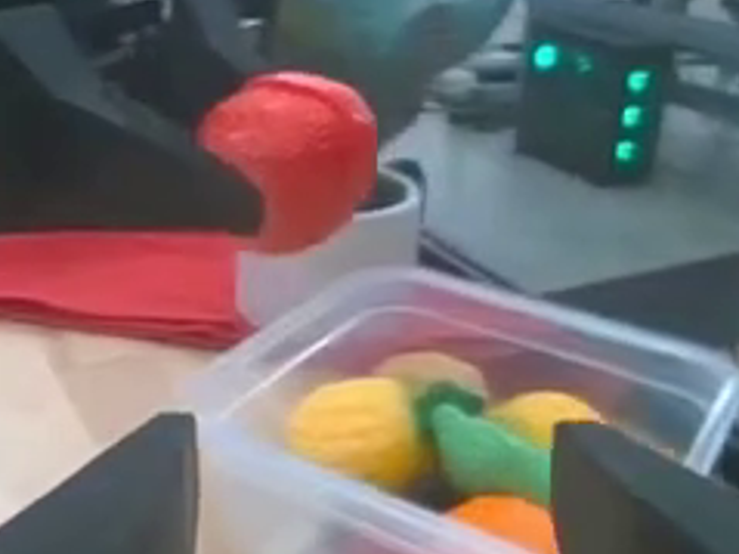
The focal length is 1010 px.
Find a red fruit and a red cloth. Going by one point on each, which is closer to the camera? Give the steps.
Red fruit: pixel (289, 128), depth ~ 24.2 cm
Red cloth: pixel (115, 283), depth ~ 58.4 cm
Compare the depths: 24.2 < 58.4
Closer: red fruit
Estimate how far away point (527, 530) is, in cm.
35.3
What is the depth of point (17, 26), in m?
0.246
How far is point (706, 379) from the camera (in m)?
0.395
